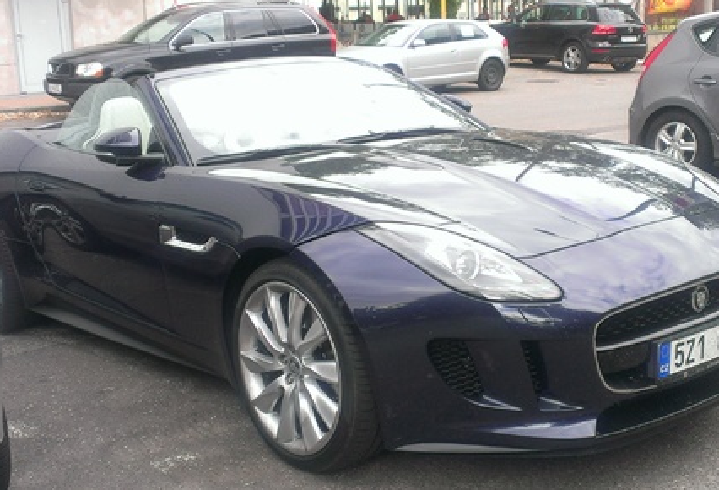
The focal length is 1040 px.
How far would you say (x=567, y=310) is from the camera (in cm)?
297

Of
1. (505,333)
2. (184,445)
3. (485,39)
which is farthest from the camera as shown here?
(485,39)

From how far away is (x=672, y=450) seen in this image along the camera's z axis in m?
3.43

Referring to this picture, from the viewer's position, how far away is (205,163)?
401 cm

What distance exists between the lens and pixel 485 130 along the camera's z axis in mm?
4707

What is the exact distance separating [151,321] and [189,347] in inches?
10.1

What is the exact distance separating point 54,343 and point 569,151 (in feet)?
8.47

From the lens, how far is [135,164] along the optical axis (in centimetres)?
412

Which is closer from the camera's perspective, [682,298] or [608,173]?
[682,298]

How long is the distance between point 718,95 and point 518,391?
19.4 feet

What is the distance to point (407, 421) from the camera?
10.3ft

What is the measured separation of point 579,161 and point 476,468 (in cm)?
132

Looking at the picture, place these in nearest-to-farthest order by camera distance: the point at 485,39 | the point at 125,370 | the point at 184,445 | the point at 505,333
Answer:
the point at 505,333 → the point at 184,445 → the point at 125,370 → the point at 485,39

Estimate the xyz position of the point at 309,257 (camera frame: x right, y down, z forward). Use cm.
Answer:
(-15, 4, 326)

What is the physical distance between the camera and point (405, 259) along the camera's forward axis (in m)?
3.13

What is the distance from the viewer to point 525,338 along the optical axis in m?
2.95

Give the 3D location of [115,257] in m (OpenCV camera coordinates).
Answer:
(-0.97, 0.05, 4.19)

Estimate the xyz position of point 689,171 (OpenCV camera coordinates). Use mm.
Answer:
(1327, -295, 4154)

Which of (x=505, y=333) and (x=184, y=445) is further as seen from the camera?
(x=184, y=445)

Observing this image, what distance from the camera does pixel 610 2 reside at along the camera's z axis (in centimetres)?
2454

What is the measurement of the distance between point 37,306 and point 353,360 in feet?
7.73

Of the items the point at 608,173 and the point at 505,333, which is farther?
the point at 608,173

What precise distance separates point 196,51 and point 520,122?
5112 mm
